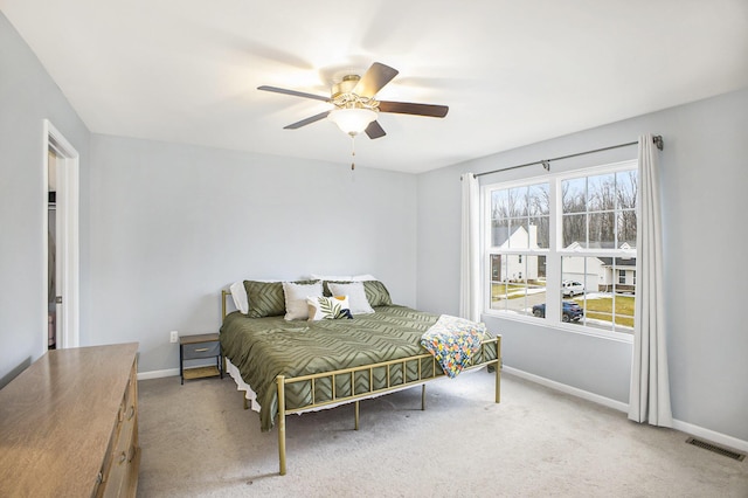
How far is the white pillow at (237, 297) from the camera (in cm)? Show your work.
Edges: (235, 281), (245, 314)
Actual span: about 35.9 cm
Apparent span = sqrt((245 - 235)^2 + (314 - 281)^2) = 34 px
Focal length: about 390 px
Depth = focal length * actual span / apparent span = 390 * 35.9 / 34 = 411.8 cm
